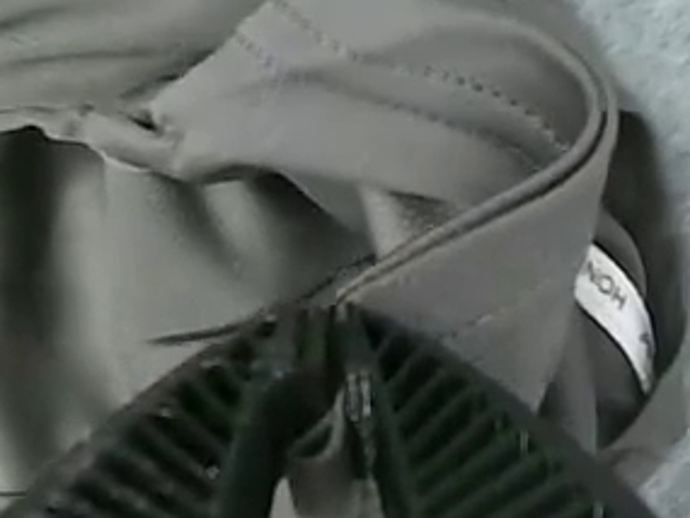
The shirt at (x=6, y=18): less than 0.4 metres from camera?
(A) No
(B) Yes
(B) Yes
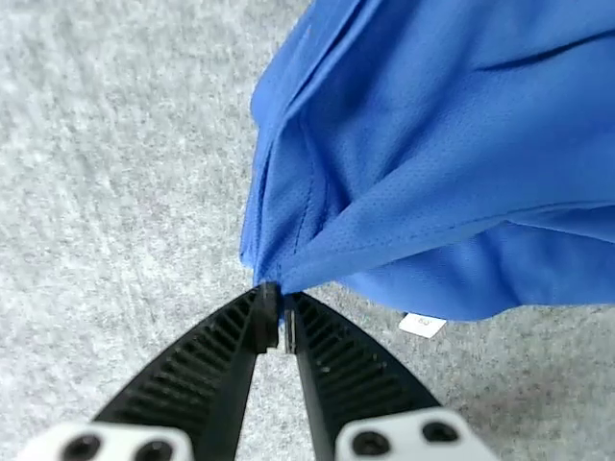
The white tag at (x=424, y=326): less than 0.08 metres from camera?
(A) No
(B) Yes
(A) No
